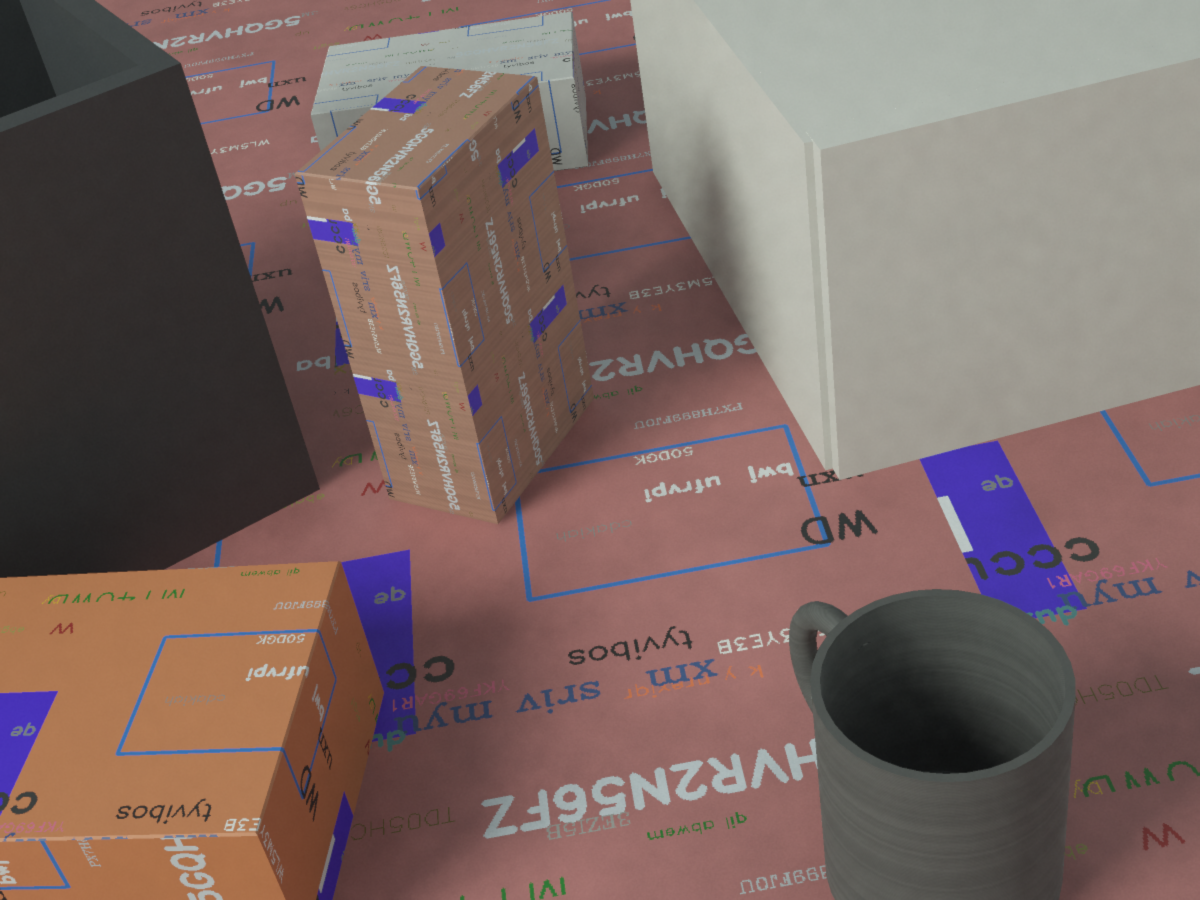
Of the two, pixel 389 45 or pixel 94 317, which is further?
pixel 389 45

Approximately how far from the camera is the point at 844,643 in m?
0.508

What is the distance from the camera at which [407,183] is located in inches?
23.95

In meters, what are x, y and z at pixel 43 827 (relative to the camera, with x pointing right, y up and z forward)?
(-0.181, -0.123, 0.509)

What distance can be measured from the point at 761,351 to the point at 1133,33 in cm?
22.9

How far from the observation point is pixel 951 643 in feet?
1.715

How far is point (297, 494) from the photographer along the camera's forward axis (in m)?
0.744

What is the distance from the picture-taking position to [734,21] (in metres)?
0.705

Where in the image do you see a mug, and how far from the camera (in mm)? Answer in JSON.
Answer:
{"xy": [940, 717], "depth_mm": 547}

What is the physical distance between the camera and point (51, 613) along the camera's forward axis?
59.1 cm

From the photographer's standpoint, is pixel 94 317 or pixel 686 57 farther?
pixel 686 57

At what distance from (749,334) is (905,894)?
364 mm

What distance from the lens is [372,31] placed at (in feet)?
3.873

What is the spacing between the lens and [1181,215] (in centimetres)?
66.0

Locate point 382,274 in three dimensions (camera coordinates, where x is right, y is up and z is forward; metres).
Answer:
(-0.089, 0.072, 0.643)

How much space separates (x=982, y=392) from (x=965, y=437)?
2.4 centimetres

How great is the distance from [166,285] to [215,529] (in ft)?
0.417

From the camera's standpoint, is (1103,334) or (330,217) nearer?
(330,217)
